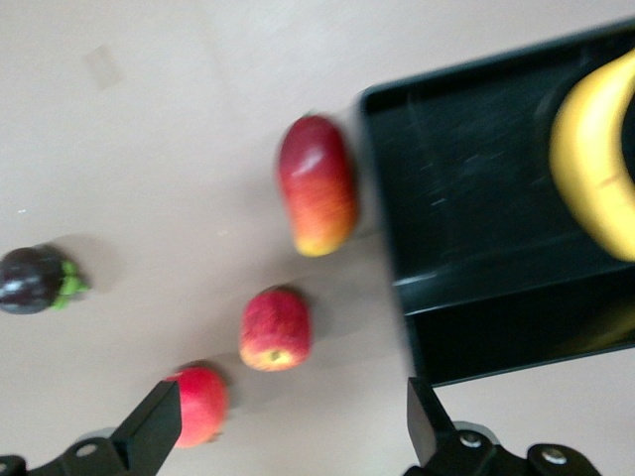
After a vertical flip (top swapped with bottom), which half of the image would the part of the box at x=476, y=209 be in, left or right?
right
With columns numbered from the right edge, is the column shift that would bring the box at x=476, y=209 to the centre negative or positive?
positive
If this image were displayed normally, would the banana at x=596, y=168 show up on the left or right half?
right
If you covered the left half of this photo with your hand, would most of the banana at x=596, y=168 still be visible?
yes
